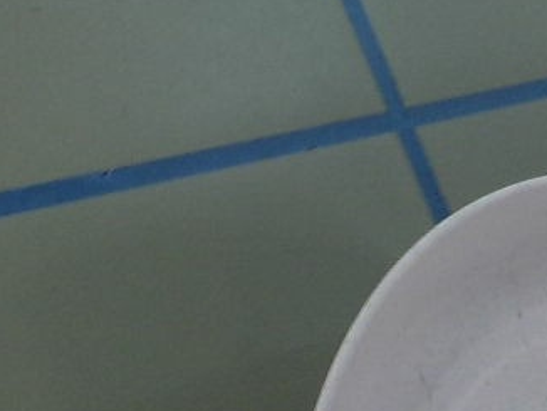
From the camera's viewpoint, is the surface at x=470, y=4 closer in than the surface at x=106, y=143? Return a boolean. False
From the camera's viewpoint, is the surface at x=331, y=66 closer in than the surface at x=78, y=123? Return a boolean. False
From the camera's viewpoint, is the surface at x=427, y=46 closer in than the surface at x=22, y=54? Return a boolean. False
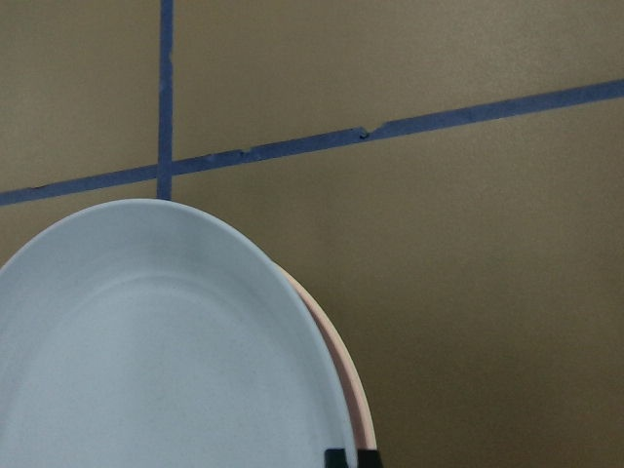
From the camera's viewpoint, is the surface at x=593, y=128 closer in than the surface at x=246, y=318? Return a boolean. False
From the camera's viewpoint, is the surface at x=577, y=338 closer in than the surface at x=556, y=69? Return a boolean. True
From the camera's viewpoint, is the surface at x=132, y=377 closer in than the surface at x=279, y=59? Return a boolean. True
